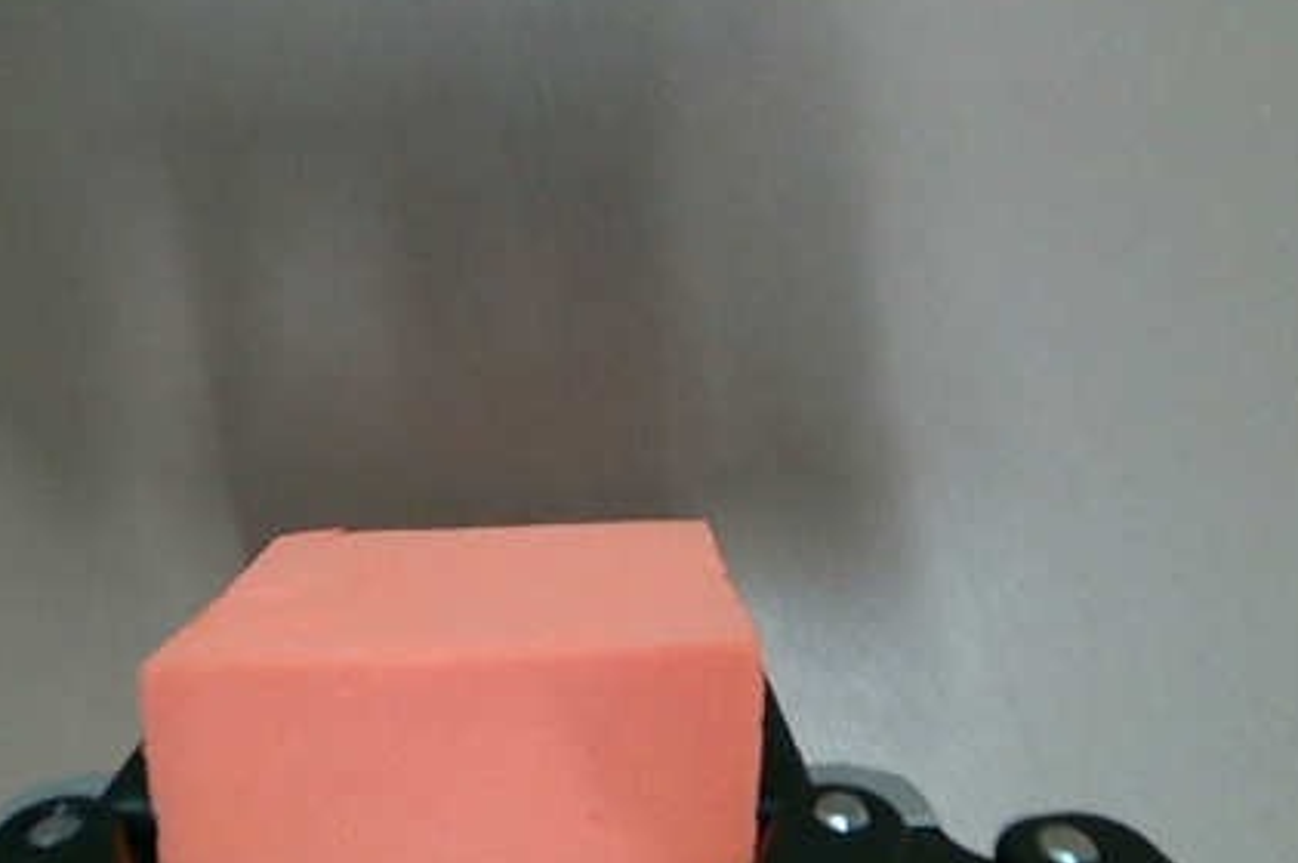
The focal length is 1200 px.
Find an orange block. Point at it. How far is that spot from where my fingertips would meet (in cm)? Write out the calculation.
Where the fingertips would meet: pixel (483, 691), depth ~ 16.4 cm
Orange block: pixel (454, 759), depth ~ 11.4 cm
Ahead = object depth - fingertip depth = 11.4 - 16.4 = -5.0 cm
Right of the fingertips ~ 0.1 cm
Down from the fingertips ~ -1.2 cm
Straight-line distance = sqrt(ahead**2 + right**2 + down**2) = sqrt((-5.0)**2 + 0.1**2 + (-1.2)**2) = 5.1 cm
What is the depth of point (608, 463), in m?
0.190
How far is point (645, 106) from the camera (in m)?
0.191
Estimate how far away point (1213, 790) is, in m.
0.184
